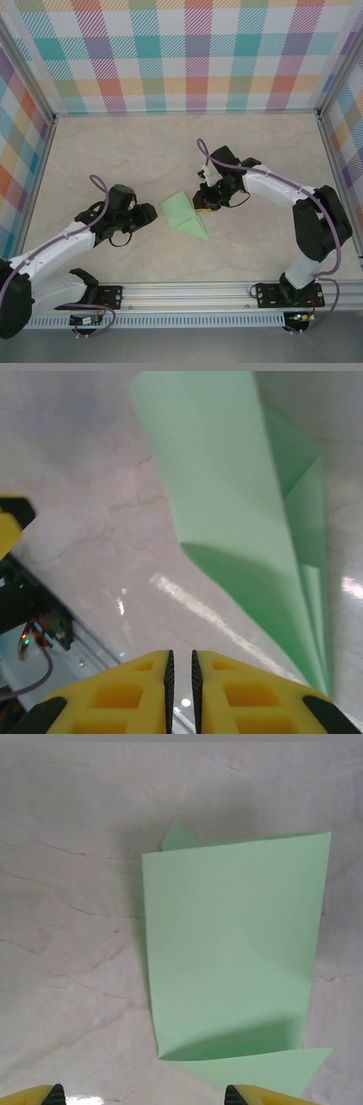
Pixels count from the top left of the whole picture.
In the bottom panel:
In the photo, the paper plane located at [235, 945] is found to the right of the gripper.
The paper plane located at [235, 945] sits 0.188 m from the camera.
